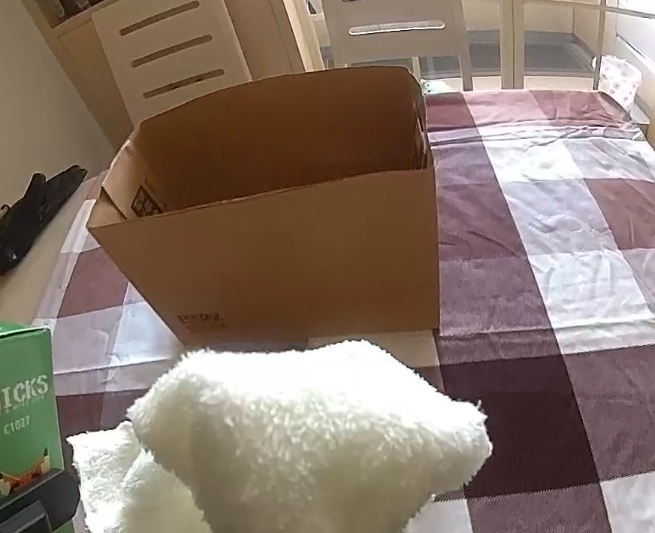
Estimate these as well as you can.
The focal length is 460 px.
What distance is the spot at pixel x=21, y=180 from the camera at (m)? No need to be exact.
=> 0.89
what depth is the spot at pixel x=217, y=401 at
(Unit: m) No need to be exact.
=> 0.09
How far is the spot at pixel x=119, y=331 from me, looking through this camera (m)? No need to be exact.
=> 0.43
checking depth order, the spot at pixel x=419, y=92 or the spot at pixel x=411, y=465 nearer the camera?
=> spot at pixel x=411, y=465
Which is nearer to the camera, would you say: the spot at pixel x=200, y=311 or the spot at pixel x=372, y=521?
=> spot at pixel x=372, y=521
Find the real distance, not the image one, between the spot at pixel x=119, y=331 and the spot at pixel x=372, y=521. (Unit: m) No need to be exact.
=> 0.41
If you stretched a string from the spot at pixel x=21, y=180 straight to the spot at pixel x=411, y=465, how long would it be (m)? No need to be exact.
=> 1.12
